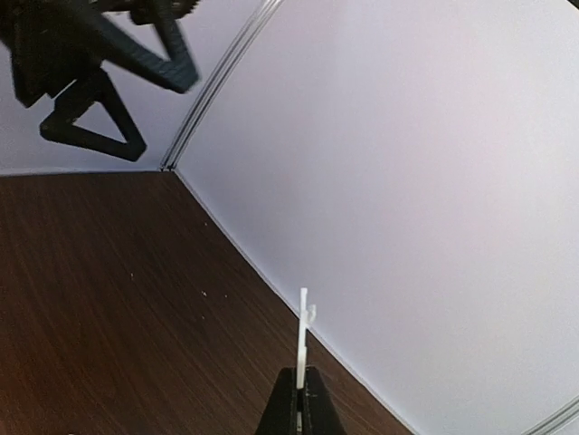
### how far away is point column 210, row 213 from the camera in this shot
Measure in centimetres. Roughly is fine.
about 78 cm

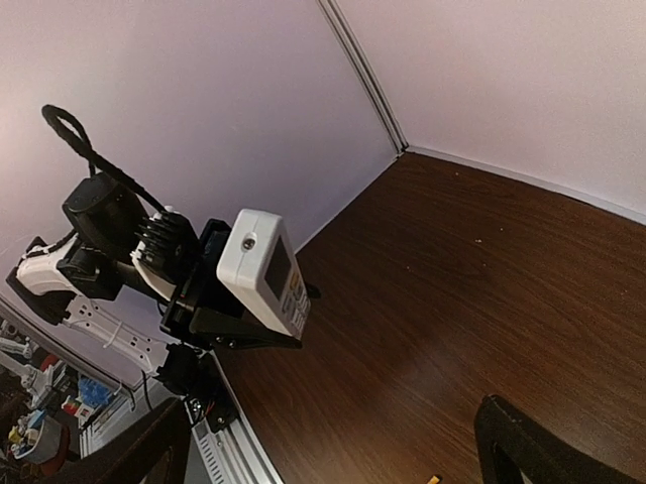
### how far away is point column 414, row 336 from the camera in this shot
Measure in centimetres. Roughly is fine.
about 52 cm

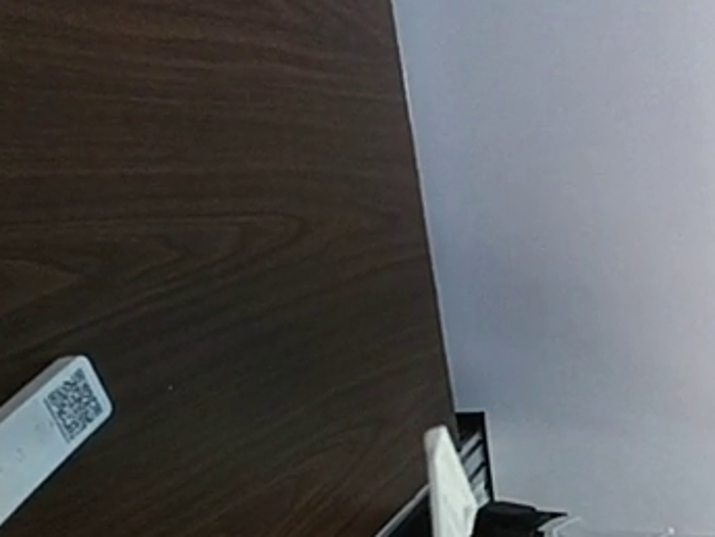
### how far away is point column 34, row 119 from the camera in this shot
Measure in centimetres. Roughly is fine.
about 34 cm

